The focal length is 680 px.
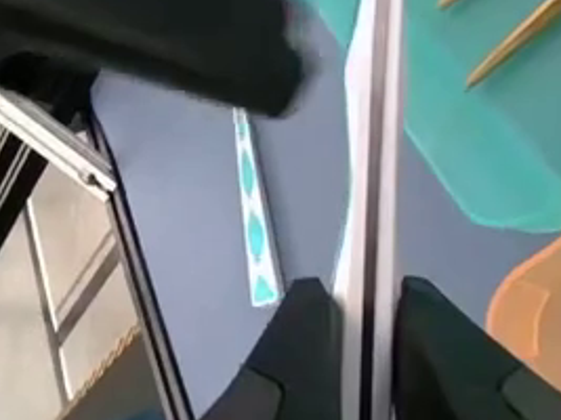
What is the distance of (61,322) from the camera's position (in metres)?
2.08

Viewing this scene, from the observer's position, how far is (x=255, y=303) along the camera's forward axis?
1.179 feet

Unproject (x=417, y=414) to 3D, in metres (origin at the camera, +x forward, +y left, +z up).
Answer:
(0.080, -0.016, -0.024)

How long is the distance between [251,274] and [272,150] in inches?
2.65

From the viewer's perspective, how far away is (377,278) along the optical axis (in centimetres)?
9.9

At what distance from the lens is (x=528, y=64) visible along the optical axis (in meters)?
0.26

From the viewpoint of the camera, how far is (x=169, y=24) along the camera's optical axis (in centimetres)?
9.1

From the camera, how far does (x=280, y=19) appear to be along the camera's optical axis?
91 mm

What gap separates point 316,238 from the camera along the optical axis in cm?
33.7

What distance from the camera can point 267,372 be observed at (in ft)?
0.24

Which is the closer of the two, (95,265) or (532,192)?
(532,192)

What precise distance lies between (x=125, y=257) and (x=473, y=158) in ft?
0.88

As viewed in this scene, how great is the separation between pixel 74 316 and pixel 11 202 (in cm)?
149.8

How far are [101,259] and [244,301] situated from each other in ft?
5.47

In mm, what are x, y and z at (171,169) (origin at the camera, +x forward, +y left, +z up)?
(443, 70, 26)

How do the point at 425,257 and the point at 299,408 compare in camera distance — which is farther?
the point at 425,257

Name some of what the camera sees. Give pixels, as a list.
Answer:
- slim silver utensil (370, 72)
- shaft (364, 242)

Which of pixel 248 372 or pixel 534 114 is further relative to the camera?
pixel 534 114
